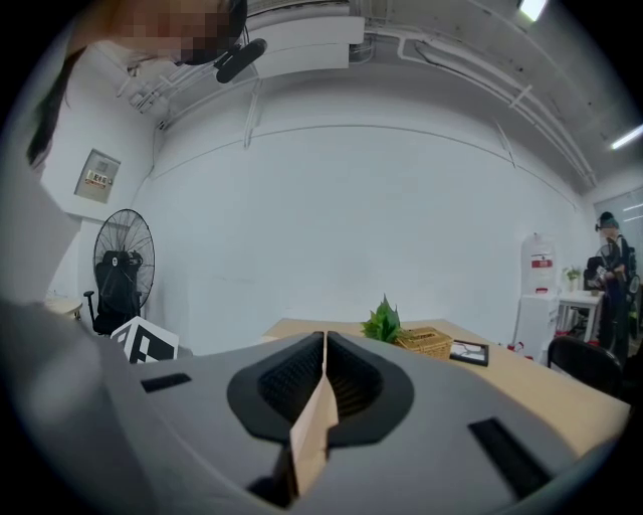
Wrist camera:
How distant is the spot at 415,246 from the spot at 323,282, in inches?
23.4 in.
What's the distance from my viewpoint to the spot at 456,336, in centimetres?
53.1 cm.
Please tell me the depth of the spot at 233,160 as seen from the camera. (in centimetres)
102.4 cm.
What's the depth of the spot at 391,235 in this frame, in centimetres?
85.3 cm.
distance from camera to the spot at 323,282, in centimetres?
87.8 cm.
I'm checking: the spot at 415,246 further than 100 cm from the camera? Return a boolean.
False
